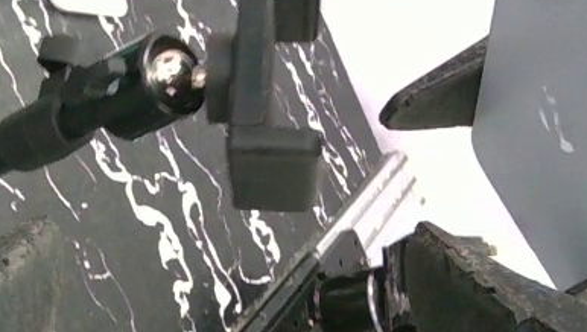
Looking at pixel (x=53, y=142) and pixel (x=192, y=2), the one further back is pixel (x=192, y=2).
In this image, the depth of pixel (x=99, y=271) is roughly 395mm.
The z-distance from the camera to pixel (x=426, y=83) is 215mm.
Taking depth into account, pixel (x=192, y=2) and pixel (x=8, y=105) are 220mm apart.
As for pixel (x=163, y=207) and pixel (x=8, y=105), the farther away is pixel (x=163, y=207).
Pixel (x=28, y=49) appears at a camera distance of 390mm.
